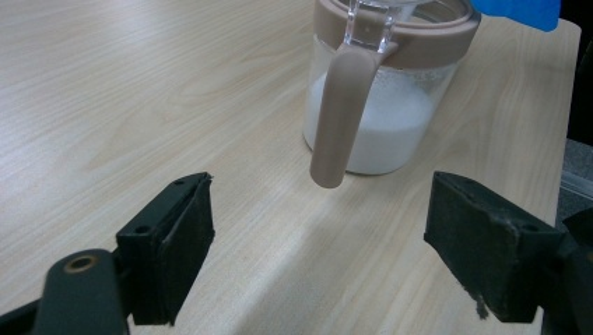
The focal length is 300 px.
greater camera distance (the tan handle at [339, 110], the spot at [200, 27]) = the spot at [200, 27]
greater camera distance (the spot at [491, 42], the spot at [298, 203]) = the spot at [491, 42]
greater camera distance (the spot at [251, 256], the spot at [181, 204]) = the spot at [251, 256]
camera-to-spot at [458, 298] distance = 0.144 meters
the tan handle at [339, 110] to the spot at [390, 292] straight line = 0.090 meters
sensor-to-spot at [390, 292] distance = 0.144 meters
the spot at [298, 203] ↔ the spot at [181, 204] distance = 0.104 meters
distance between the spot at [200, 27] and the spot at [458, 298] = 0.327 meters
